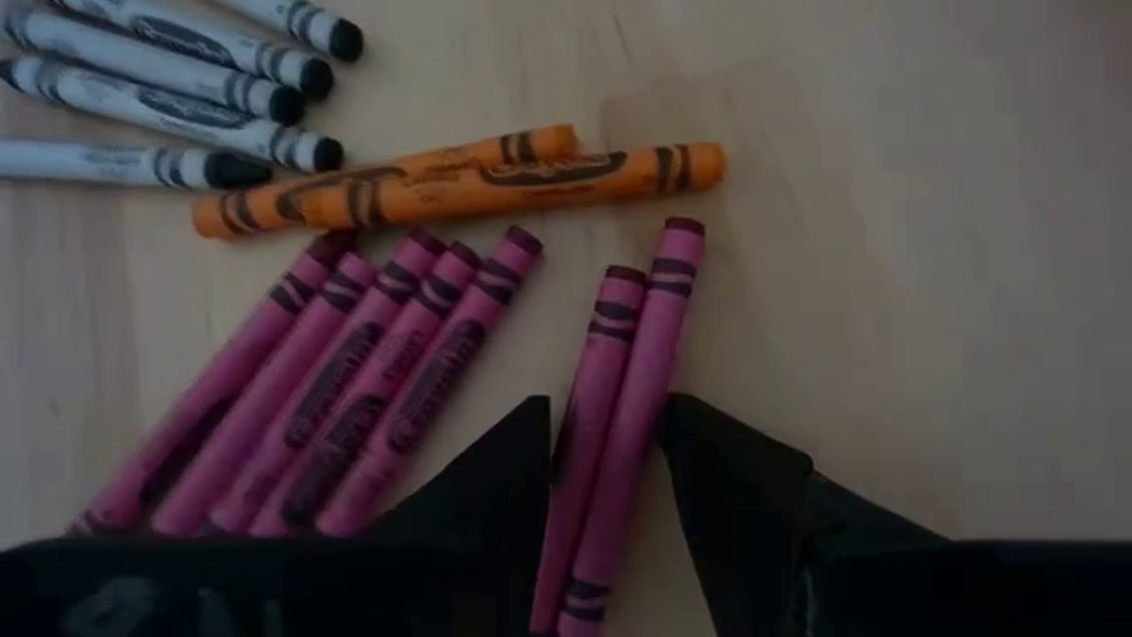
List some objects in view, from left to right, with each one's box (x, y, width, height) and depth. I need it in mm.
1. white crayon: [0, 57, 343, 115], 129 mm
2. white crayon: [0, 140, 271, 49], 124 mm
3. white crayon: [4, 7, 300, 117], 133 mm
4. white crayon: [48, 0, 286, 99], 130 mm
5. orange crayon: [193, 124, 385, 115], 120 mm
6. orange crayon: [302, 143, 423, 85], 115 mm

